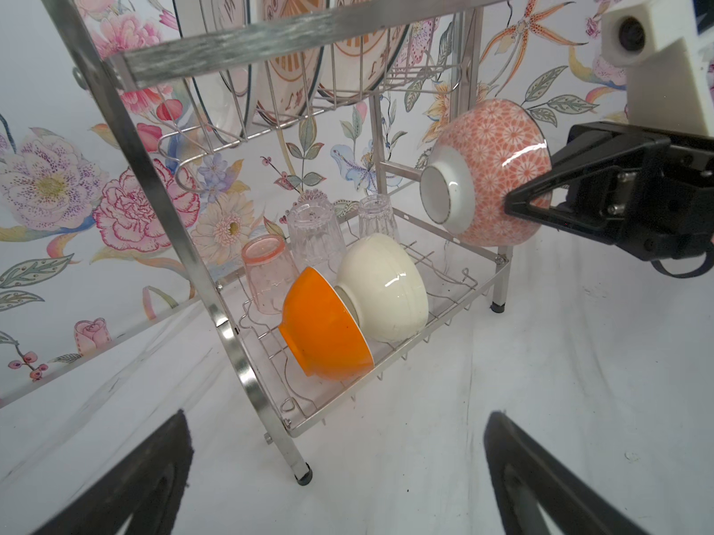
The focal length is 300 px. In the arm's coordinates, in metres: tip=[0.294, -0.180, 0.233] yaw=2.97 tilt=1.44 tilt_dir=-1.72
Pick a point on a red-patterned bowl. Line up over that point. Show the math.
Red-patterned bowl: at (489, 154)
Spot straight below the gripper: below the picture
Gap right in the picture ≈ 0.115 m
Gap up in the picture ≈ 0.167 m
Picture right, in the arm's axes = (cos(yaw), sin(yaw)) = (cos(2.97), sin(2.97)) = (-0.985, 0.171)
Picture up, in the arm's axes = (-sin(yaw), cos(yaw)) = (-0.171, -0.985)
Move = gap right × picture right + gap up × picture up = 0.115 × (-0.985, 0.171) + 0.167 × (-0.171, -0.985) = (-0.142, -0.145) m
New position = tip + move = (0.294, -0.180) + (-0.142, -0.145) = (0.152, -0.325) m
Length of the move = √((-0.142)² + (-0.145)²) = 0.203 m
Lined up before the move (within 0.02 m)? 0.203 ≥ 0.02, so no
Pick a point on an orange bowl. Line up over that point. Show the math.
Orange bowl: at (320, 329)
Spot straight below the gripper: below the picture
Gap right in the picture ≈ -0.030 m
Gap up in the picture ≈ 0.138 m
Picture right, in the arm's axes = (cos(yaw), sin(yaw)) = (cos(2.97), sin(2.97)) = (-0.985, 0.171)
Picture up, in the arm's axes = (-sin(yaw), cos(yaw)) = (-0.171, -0.985)
Move = gap right × picture right + gap up × picture up = -0.030 × (-0.985, 0.171) + 0.138 × (-0.171, -0.985) = (0.006, -0.141) m
New position = tip + move = (0.294, -0.180) + (0.006, -0.141) = (0.300, -0.321) m
Length of the move = √(0.006² + (-0.141)²) = 0.141 m
Lined up before the move (within 0.02 m)? 0.141 ≥ 0.02, so no
